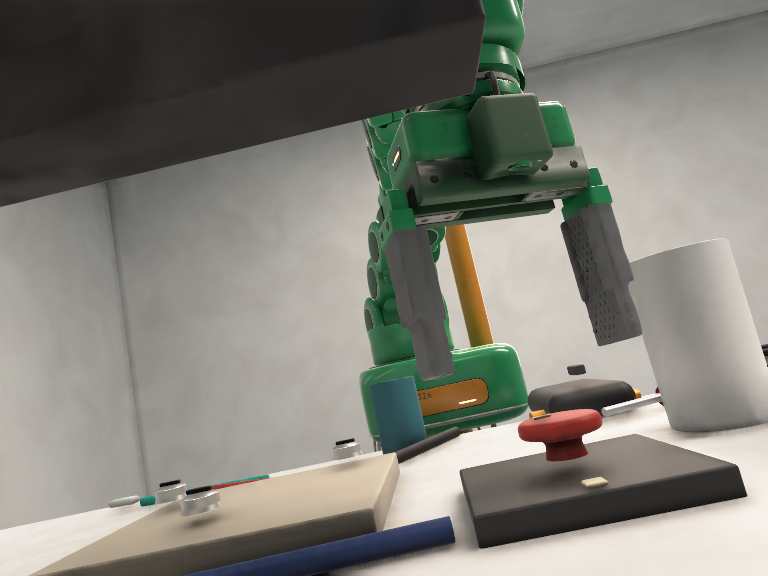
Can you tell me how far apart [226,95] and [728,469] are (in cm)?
25.9

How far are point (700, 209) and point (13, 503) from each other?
486.9 cm

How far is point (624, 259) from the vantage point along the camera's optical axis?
0.940ft

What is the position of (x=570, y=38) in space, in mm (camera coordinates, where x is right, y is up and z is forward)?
(1414, 1891, 4070)

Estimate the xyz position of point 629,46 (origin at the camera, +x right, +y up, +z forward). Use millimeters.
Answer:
(1976, 1944, 4320)

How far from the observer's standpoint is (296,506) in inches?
13.07

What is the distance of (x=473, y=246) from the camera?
164.64 inches

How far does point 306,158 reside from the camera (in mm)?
4412

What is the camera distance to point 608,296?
28.6 cm

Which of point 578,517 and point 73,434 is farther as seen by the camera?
point 73,434

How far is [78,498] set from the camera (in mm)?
3365

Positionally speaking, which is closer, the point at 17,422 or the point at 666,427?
the point at 666,427

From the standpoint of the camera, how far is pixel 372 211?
429.5cm

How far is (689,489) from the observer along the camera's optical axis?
0.24m

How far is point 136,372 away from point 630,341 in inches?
149.96

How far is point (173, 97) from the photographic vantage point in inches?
7.23

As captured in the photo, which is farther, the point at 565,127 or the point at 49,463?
the point at 49,463

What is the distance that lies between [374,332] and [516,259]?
10.712 feet

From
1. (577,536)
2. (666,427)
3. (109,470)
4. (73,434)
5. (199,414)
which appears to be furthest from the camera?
(199,414)

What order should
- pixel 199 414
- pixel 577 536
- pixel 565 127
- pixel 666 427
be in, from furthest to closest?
pixel 199 414
pixel 666 427
pixel 565 127
pixel 577 536

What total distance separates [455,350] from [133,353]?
3925mm

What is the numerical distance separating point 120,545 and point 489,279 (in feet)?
12.90

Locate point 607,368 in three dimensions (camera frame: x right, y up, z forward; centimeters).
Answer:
(164.8, -59.4, 395.8)
